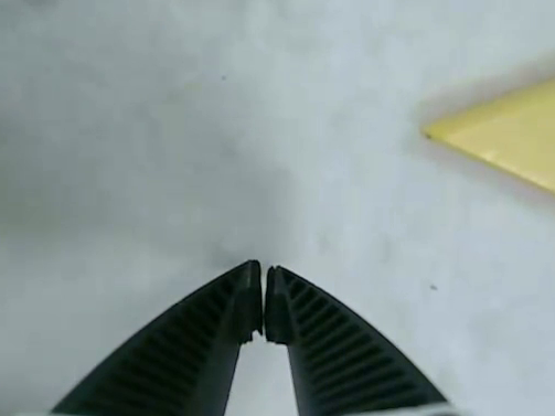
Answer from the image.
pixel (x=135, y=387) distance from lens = 8.7 cm
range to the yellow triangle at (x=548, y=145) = 11.0 cm
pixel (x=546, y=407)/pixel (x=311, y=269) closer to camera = Pixel (x=311, y=269)
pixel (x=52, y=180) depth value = 11.9 cm
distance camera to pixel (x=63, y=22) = 10.4 cm
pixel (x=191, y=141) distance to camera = 11.5 cm
